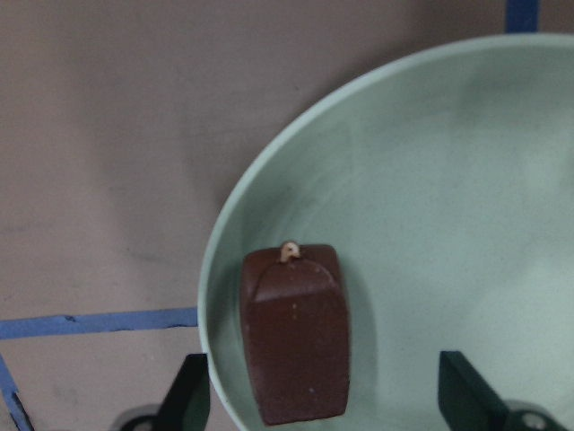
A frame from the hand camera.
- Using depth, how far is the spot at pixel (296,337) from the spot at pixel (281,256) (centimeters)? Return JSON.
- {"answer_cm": 2.6}
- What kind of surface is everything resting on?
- It's a plain brownish-grey surface with strips of blue tape on it.
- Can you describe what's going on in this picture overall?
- A pale green round dish or bowl sits on a brownish-grey surface marked with blue tape, and a glossy dark brown, block-like item with a small light tan bit at its top end lies inside it. Two dark gripper fingertips reach in from the bottom edge, on either side of the brown item.
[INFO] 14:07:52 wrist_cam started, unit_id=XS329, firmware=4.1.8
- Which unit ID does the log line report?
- The log line reports the unit ID XS329.
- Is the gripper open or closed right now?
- The gripper looks open, with its two dark fingertips spread well apart at the bottom of the view.
